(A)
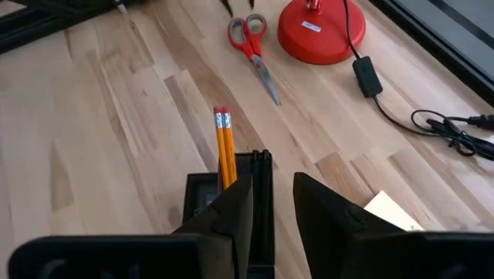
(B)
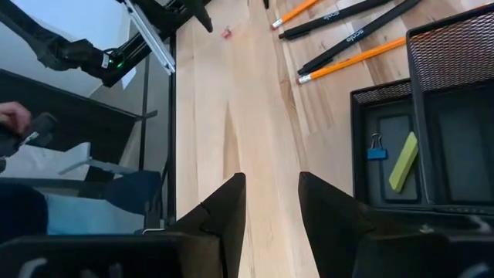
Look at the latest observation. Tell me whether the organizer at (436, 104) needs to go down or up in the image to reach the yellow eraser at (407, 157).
Down

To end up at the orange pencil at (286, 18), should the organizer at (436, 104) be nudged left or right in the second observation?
Left

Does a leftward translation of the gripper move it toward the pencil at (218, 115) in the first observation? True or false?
True

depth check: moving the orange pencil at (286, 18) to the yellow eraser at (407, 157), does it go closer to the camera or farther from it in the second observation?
Closer

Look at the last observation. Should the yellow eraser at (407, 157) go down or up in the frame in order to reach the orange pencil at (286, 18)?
Up

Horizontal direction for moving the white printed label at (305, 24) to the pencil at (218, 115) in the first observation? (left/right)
Left

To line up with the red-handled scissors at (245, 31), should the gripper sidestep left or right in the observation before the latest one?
Left

